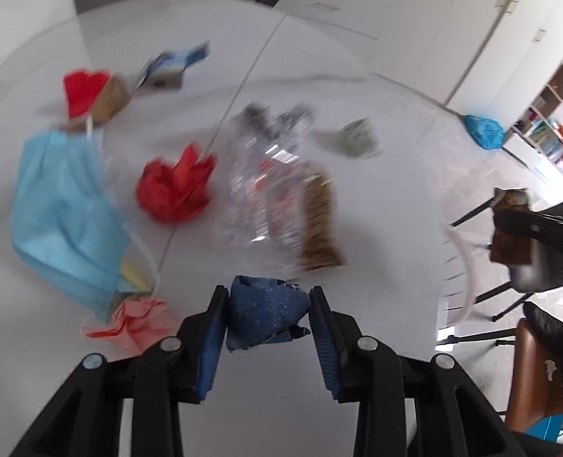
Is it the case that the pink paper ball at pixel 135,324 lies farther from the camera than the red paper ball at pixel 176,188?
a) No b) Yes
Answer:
a
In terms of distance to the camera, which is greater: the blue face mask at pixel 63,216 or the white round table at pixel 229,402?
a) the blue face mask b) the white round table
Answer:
b
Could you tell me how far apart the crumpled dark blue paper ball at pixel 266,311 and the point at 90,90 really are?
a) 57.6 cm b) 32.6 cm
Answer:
b
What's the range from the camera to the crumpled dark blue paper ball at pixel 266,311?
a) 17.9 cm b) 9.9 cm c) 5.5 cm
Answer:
b
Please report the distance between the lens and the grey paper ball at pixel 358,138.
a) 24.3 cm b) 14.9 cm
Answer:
a
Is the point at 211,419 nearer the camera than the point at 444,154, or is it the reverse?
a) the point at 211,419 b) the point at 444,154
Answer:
a
